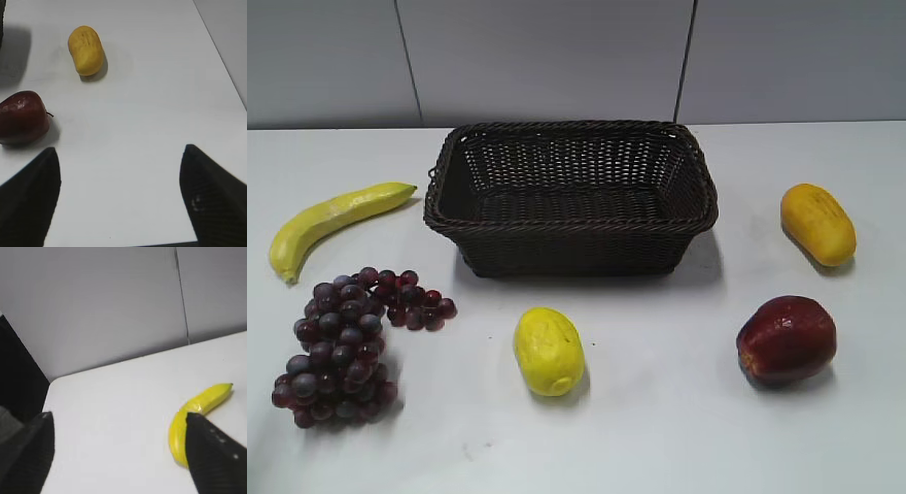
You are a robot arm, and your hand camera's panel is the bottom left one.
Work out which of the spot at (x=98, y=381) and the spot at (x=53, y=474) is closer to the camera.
The spot at (x=53, y=474) is nearer the lens.

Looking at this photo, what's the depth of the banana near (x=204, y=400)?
The banana near (x=204, y=400) sits about 17.4 inches away.

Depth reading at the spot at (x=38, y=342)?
Looks like 22.8 inches.

